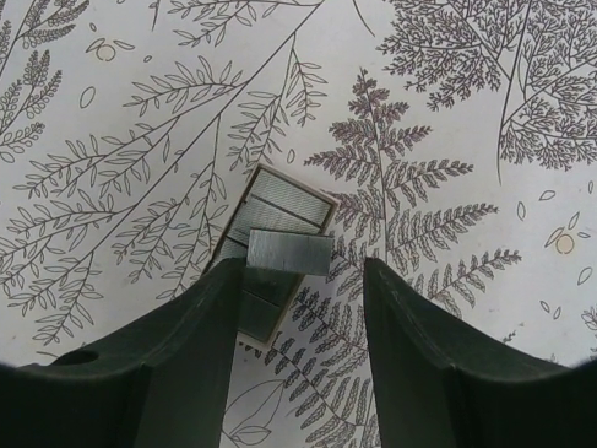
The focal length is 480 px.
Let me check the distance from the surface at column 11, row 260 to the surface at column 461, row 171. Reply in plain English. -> About 157 mm, straight-line.
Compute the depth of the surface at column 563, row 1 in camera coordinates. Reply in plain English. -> Its depth is about 181 mm.
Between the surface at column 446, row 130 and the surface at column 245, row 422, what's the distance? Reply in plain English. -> 125 mm
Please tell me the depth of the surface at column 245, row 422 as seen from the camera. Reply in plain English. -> I'd say 165 mm.
